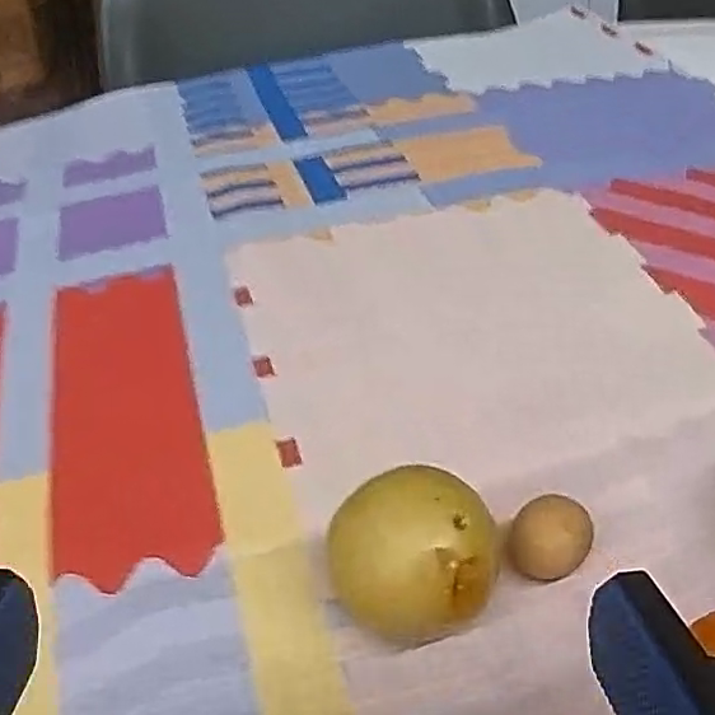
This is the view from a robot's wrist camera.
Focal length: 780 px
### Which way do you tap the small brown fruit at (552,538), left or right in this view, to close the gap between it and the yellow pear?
left

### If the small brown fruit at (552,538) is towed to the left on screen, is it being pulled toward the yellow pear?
yes

